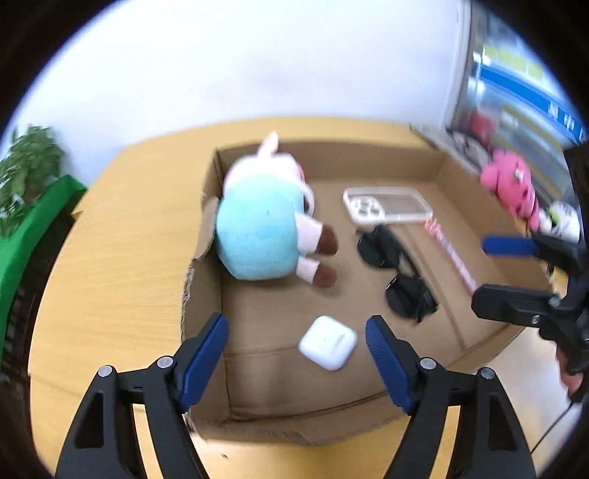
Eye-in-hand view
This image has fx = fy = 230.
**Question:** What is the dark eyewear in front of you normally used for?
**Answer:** Shielding eyes from bright light

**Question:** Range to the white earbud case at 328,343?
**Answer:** 0.185 m

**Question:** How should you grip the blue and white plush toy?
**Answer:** Gently squeeze its soft body

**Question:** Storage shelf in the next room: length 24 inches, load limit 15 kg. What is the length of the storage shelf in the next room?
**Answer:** 24 inches

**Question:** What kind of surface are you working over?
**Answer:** A light wooden tabletop

